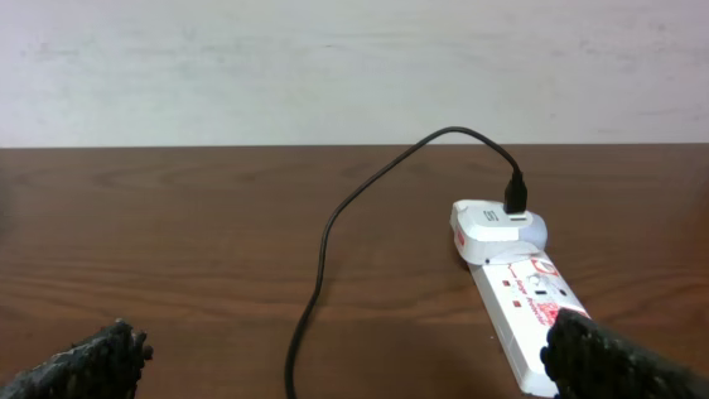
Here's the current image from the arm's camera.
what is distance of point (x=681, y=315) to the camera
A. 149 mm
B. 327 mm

B

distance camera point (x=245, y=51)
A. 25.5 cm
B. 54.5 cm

B

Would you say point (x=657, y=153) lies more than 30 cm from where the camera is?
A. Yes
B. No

A

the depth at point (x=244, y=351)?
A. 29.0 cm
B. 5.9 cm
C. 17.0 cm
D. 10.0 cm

A

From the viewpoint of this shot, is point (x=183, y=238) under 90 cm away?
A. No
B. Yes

B

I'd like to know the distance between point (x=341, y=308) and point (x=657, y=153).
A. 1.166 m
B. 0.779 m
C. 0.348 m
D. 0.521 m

D

